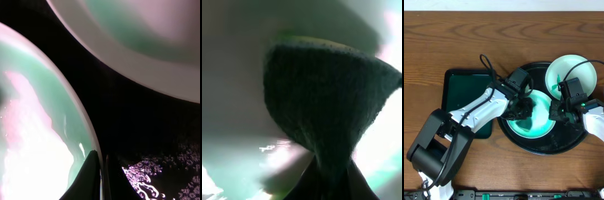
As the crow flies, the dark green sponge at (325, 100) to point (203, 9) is 59 mm.
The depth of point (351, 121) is 74 mm.
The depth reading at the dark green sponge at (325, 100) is 77 mm.
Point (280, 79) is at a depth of 85 mm.
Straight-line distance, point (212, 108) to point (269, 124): 27 mm.
